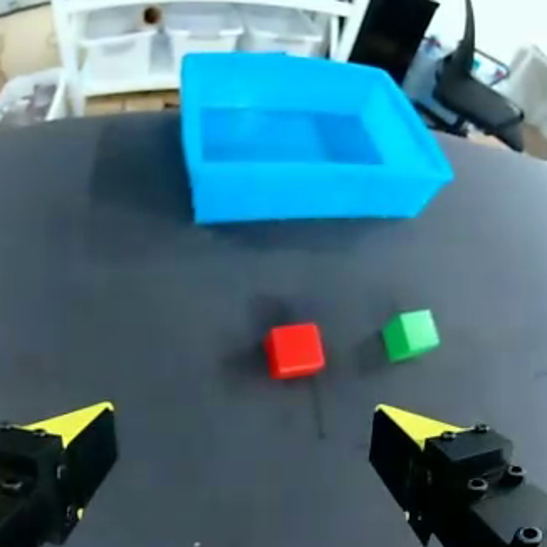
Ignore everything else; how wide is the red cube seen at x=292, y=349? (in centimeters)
I'd put it at 3.7 centimeters.
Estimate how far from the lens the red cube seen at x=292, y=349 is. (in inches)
8.8 inches.
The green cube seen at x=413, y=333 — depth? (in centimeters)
Somewhere near 24.1 centimeters.
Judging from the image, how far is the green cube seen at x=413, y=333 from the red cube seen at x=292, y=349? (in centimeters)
About 9.7 centimeters, straight-line.
